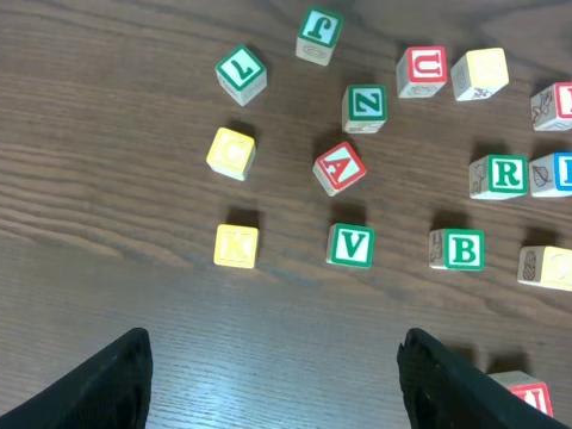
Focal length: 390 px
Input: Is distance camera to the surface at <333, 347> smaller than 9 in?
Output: No.
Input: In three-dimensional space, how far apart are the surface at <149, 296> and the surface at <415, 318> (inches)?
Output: 8.5 in.
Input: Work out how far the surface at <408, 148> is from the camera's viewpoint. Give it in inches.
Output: 13.0 in.
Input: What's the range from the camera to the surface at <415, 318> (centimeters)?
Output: 31.6 cm.
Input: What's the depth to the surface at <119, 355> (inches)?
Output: 3.2 in.
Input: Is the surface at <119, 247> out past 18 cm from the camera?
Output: Yes.
